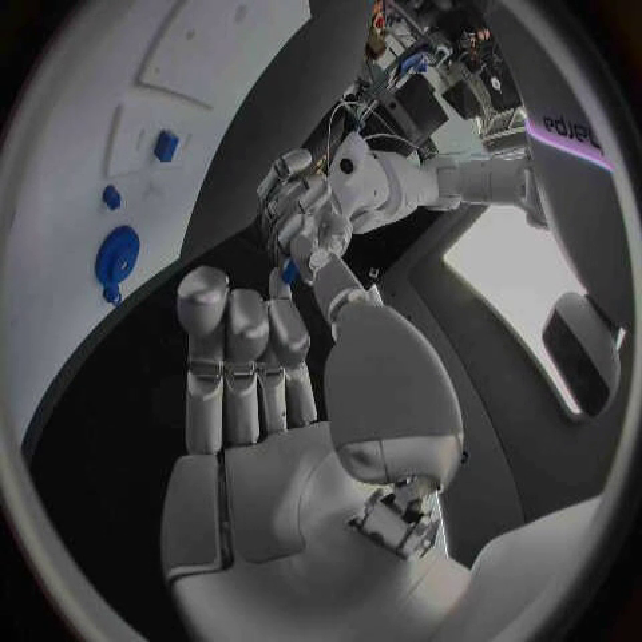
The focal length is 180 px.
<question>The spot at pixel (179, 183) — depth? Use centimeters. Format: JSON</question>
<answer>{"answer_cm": 17.2}</answer>
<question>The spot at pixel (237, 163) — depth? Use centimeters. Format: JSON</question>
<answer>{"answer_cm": 28.0}</answer>
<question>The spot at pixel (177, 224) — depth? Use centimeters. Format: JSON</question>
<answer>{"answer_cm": 22.2}</answer>
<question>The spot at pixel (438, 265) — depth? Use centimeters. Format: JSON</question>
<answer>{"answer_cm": 208.4}</answer>
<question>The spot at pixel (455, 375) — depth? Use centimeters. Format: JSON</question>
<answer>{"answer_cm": 142.5}</answer>
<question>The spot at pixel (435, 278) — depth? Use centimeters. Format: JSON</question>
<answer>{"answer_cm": 206.4}</answer>
